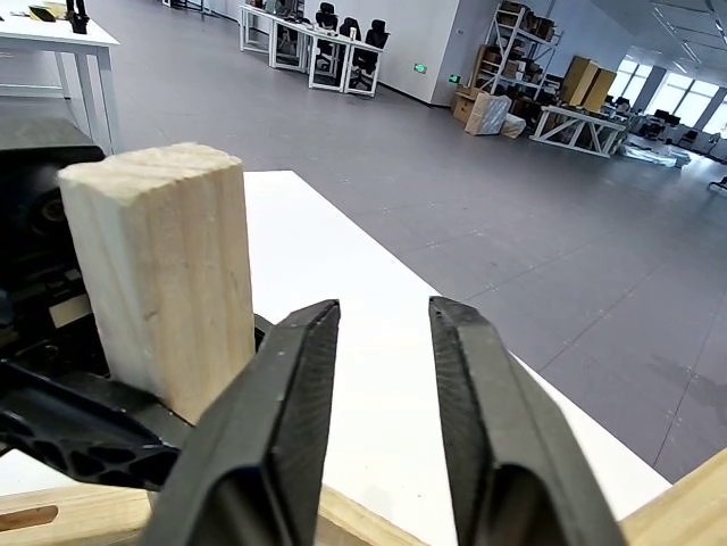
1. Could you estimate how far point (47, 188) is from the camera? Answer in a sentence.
It's roughly 9.6 cm from the lens.
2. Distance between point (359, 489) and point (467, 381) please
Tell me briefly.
Roughly 25.4 cm.
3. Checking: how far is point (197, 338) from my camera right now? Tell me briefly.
Estimated at 9.7 cm.
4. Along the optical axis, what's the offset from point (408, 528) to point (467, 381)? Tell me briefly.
Around -19.5 cm, I think.
